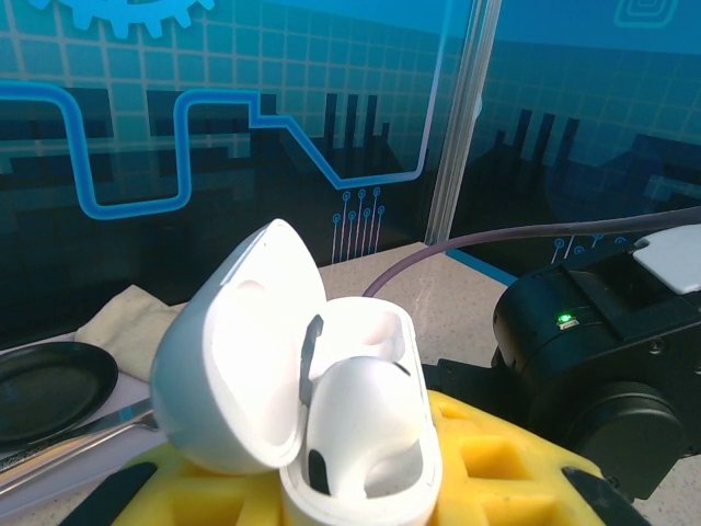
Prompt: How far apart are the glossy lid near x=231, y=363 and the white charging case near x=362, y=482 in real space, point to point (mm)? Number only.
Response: 25

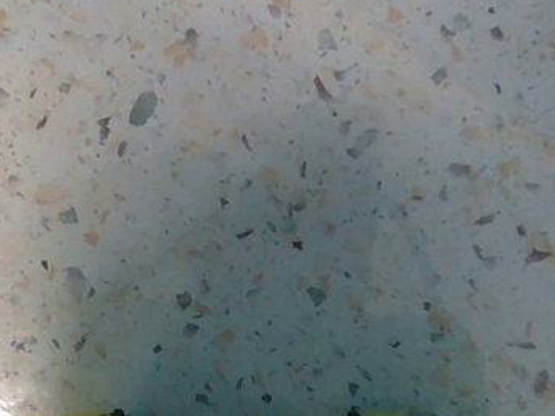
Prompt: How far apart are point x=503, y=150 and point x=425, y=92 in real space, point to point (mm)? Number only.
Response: 14

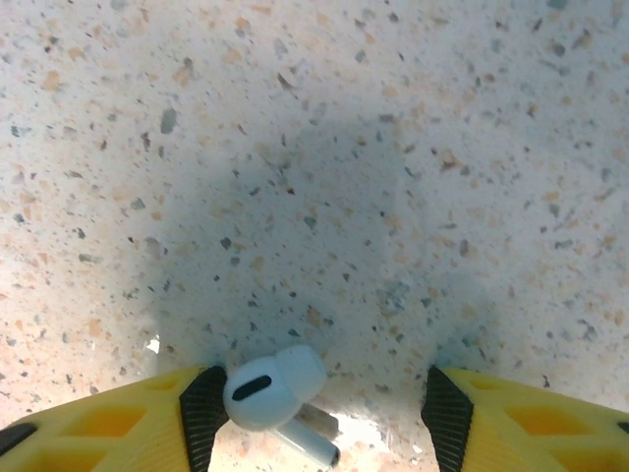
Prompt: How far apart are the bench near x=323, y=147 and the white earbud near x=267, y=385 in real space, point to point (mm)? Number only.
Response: 53

